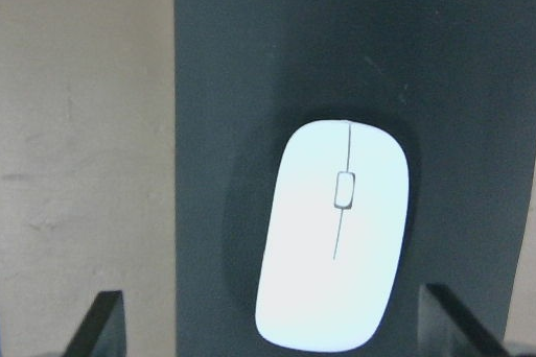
Which way and how far, horizontally and vertically, to line the fingers up with the mouse (inches)? Use a full sentence.

Pointing the fingers straight at the mouse calls for a shift of 1.3 inches right and 0.6 inches up.

Question for the scene: gripper goes 3 inches ahead in its facing direction — is the mouse still beyond it?

No

